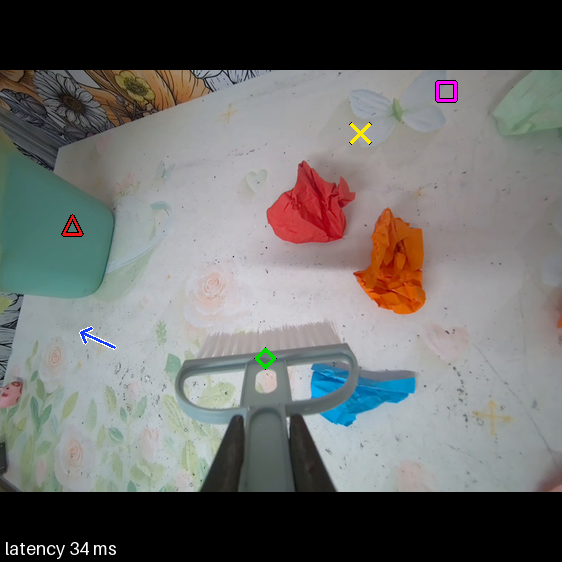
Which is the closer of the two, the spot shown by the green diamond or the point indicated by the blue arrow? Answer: spot shown by the green diamond
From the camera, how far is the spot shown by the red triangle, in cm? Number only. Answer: 36.9
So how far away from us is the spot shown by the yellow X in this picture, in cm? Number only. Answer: 30.8
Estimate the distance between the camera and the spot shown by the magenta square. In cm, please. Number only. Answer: 28.3
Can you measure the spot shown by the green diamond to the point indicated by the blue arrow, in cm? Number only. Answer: 46.9
